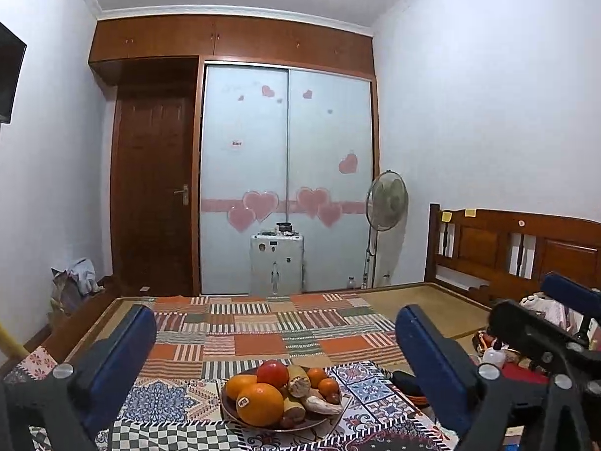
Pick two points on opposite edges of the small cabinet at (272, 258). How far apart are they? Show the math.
Physical size: about 36.0 cm
Opposite edges: (250, 258), (303, 259)
Size in the image = sqrt((303 - 250)^2 + (259 - 258)^2) = 53 px
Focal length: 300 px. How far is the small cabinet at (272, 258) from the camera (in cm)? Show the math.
Depth = focal length * physical size / size in the image = 300 * 36.0 / 53 = 203.8 cm
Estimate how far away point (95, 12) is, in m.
1.780
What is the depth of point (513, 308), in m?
0.098
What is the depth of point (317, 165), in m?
2.435
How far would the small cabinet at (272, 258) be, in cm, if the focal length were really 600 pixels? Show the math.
Depth = focal length * physical size / size in the image = 600 * 36.0 / 53 = 407.5 cm
